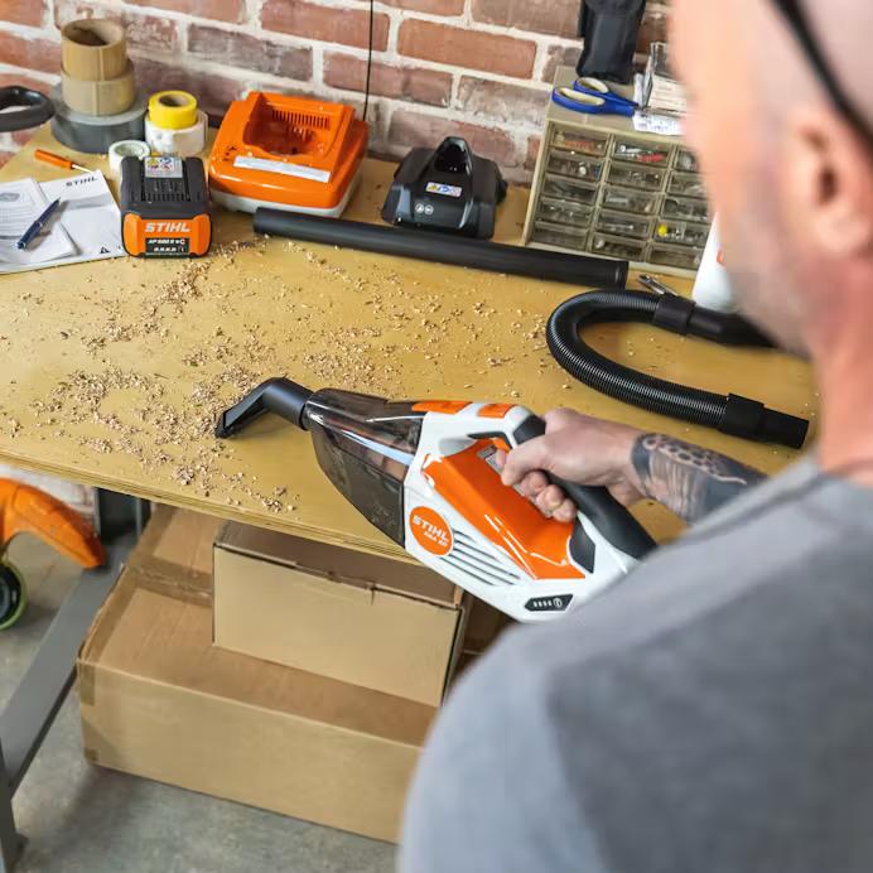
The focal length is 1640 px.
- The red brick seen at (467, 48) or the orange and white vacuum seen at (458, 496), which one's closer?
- the orange and white vacuum
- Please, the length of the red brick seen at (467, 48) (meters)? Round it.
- 0.2 m
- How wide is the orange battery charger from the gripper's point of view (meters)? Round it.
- 0.2 m
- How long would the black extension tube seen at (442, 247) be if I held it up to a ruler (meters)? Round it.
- 0.5 m
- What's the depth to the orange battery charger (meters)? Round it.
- 2.2 m
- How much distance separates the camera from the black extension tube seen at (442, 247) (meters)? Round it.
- 2.1 m
